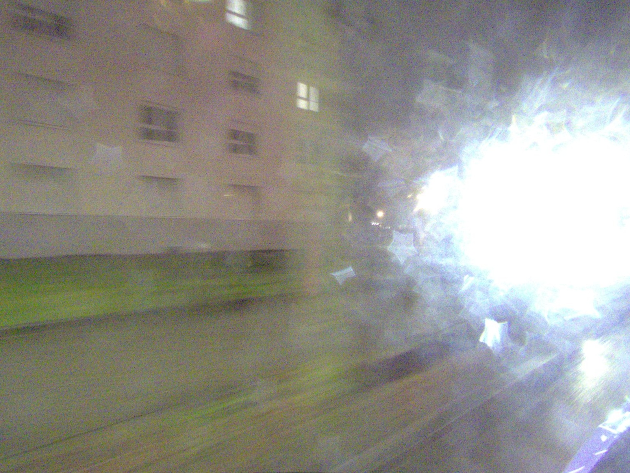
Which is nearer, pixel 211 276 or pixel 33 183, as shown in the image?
pixel 211 276

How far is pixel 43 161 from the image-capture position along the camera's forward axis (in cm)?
1206

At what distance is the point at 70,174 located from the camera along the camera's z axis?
1265 centimetres

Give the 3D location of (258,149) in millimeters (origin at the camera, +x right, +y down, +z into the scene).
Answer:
(-2589, -3843, 17774)

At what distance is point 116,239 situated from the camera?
1361 cm

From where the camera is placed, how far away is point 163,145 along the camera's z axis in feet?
48.2

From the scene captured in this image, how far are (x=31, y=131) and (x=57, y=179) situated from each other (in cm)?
154

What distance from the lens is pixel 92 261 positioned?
10886 millimetres

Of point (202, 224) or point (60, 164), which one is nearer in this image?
point (60, 164)

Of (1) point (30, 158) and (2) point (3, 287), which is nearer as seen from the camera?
(2) point (3, 287)

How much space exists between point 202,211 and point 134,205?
2705mm

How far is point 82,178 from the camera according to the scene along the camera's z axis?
12.8 meters

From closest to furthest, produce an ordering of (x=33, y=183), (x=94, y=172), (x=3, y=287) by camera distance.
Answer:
(x=3, y=287), (x=33, y=183), (x=94, y=172)

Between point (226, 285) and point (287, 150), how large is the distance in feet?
39.4

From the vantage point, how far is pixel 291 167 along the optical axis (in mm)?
19038

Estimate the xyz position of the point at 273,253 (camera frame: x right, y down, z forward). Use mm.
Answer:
(-1638, 647, 15160)

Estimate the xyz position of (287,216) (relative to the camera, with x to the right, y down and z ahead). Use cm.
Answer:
(-136, -92, 1893)

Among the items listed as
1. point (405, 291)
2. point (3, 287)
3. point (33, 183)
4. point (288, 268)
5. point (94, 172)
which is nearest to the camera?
point (3, 287)

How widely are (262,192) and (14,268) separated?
34.3 feet

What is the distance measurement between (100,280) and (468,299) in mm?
7504

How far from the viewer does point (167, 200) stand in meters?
15.0

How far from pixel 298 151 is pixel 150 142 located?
24.5 feet

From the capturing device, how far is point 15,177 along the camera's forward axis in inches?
458
